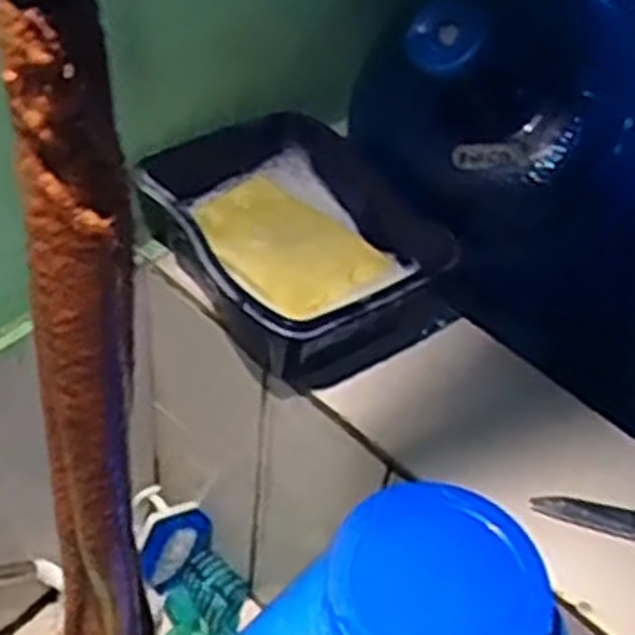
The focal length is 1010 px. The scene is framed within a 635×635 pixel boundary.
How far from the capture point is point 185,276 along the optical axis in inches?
30.22

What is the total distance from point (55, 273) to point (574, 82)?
1.743ft

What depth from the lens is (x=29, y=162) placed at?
0.307m

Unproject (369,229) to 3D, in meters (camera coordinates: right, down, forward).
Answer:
(0.039, -0.067, 0.760)

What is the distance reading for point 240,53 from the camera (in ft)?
2.517

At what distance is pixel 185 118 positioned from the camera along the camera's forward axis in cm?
82.4

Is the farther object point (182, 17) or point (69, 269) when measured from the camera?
point (182, 17)

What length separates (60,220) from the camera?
32.0 cm

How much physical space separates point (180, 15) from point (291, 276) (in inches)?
8.80

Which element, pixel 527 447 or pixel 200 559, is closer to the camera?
pixel 527 447

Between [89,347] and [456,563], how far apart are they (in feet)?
0.896

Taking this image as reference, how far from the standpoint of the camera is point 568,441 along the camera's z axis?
70.3cm

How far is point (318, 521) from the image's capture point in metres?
1.023

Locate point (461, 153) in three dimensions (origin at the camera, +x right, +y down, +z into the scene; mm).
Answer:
(108, -123, 749)

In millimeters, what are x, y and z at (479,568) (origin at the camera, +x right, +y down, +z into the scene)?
(87, 134, 553)

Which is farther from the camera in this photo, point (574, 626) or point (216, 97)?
point (216, 97)

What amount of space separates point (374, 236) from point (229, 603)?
41.6cm

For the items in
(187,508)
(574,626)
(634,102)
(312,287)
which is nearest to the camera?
(574,626)

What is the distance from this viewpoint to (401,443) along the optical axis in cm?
69.5

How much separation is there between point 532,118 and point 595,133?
5.9cm

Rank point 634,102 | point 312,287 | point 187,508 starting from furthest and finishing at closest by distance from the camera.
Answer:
point 187,508
point 634,102
point 312,287

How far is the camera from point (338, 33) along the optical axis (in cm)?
75.5

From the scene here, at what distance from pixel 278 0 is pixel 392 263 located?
21.2 centimetres
